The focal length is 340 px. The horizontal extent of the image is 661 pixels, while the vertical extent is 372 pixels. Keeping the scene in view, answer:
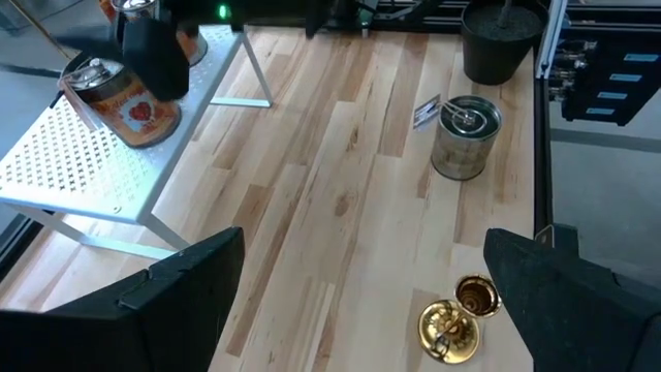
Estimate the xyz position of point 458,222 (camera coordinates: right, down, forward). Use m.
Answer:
(0.167, 0.045, 0.445)

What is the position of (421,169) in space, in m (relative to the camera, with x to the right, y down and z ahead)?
(0.132, -0.028, 0.495)

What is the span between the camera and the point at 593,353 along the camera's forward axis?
2.61 inches

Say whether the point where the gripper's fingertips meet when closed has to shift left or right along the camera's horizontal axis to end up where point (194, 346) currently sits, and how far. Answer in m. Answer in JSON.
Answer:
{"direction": "left", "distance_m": 0.042}

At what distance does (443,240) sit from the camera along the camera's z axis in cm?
43.6

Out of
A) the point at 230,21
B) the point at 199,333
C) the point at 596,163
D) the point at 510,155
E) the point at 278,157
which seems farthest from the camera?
the point at 596,163

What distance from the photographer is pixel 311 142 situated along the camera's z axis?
553 millimetres

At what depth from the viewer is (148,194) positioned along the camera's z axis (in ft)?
1.135

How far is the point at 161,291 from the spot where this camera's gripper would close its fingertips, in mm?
62

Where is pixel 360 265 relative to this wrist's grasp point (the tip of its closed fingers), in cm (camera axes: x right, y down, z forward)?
(2.6, 8.0, 32.5)

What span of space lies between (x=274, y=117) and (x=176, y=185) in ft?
0.661

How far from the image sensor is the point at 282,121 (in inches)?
23.16

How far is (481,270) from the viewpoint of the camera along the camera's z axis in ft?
1.341

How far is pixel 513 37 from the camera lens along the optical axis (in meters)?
0.492

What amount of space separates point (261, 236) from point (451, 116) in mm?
304

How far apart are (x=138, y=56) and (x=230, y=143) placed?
35.0 cm

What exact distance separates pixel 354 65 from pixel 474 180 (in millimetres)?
317

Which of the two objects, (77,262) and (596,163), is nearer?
(77,262)

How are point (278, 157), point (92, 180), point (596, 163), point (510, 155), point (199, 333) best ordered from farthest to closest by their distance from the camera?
point (596, 163) → point (278, 157) → point (510, 155) → point (92, 180) → point (199, 333)

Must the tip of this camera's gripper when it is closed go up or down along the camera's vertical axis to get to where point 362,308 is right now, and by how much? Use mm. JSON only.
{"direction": "down", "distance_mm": 127}

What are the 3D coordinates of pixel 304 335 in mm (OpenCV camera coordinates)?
(-35, 176, 400)

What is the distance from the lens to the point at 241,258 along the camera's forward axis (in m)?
0.106

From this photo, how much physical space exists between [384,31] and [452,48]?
14.2 centimetres

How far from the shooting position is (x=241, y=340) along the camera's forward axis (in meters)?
0.407

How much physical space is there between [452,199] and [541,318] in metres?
0.400

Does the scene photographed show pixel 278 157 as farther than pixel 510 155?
Yes

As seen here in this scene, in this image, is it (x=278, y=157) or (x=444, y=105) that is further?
(x=278, y=157)
